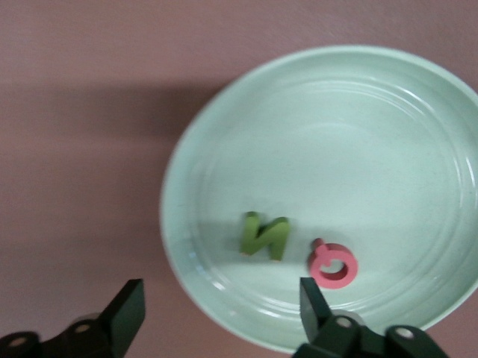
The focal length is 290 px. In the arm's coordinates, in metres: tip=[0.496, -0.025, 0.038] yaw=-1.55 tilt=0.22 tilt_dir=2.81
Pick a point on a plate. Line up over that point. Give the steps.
Plate: at (346, 141)
Where the gripper would land: (228, 248)
Offset right in the image ~ 0.072 m
Offset up in the image ~ 0.075 m
Image right, in the arm's axes = (cos(yaw), sin(yaw)) = (cos(-1.55), sin(-1.55)) = (0.021, -1.000)
Image up, in the arm's axes = (-sin(yaw), cos(yaw)) = (1.000, 0.021)
Move = offset right * image right + offset up * image up = 0.072 * (0.021, -1.000) + 0.075 * (1.000, 0.021) = (0.077, -0.070) m
Target = tip + move = (0.496, -0.025) + (0.077, -0.070) = (0.573, -0.095) m
Distance to move = sqrt(0.077**2 + (-0.070)**2) = 0.104 m
Already lined up (within 0.02 m)? 0.104 >= 0.02, so no
